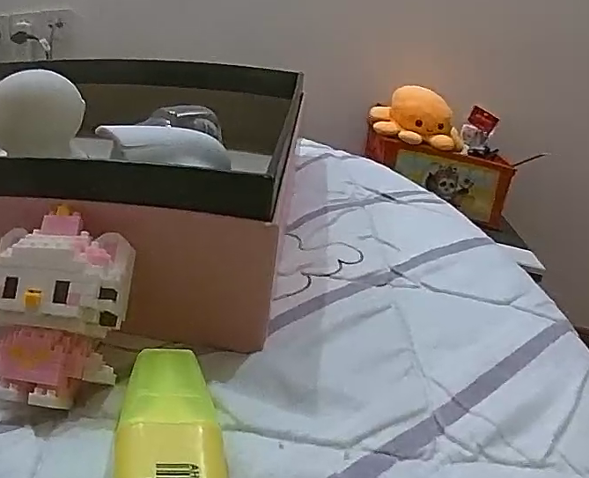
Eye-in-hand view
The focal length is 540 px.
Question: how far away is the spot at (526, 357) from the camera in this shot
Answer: Approx. 18.9 centimeters

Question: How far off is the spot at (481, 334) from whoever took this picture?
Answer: Approx. 19.7 centimeters

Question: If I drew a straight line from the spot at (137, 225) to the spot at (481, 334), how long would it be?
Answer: Approx. 13.0 centimeters

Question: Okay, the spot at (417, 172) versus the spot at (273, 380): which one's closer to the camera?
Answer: The spot at (273, 380)

